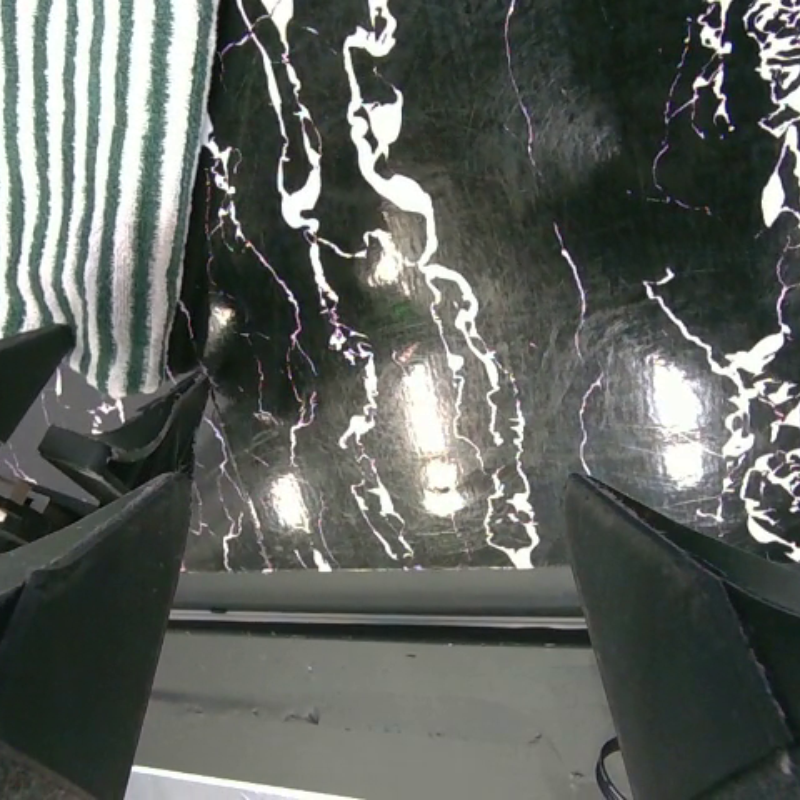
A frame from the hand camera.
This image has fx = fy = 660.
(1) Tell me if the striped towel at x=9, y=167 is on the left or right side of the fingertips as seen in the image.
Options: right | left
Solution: left
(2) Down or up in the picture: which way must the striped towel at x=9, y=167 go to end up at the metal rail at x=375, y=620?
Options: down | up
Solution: down
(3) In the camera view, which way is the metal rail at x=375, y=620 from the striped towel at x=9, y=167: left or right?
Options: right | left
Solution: right
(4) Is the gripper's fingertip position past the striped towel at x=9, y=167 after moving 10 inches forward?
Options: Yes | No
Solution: Yes
